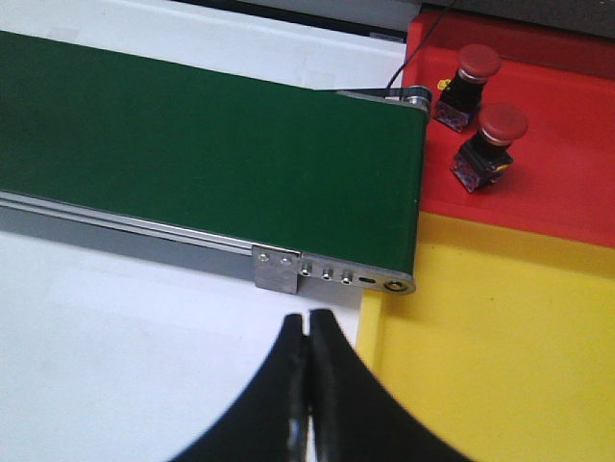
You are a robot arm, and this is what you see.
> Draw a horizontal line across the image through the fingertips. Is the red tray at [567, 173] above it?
yes
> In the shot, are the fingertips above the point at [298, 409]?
yes
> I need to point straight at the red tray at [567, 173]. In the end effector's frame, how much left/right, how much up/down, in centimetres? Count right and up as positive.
(24.3, -4.6)
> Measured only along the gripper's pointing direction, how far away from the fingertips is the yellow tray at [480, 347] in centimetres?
20.7
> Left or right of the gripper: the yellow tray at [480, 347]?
right
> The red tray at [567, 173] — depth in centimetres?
45.0
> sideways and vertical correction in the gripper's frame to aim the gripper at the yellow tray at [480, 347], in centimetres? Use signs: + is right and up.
(12.9, -14.6)
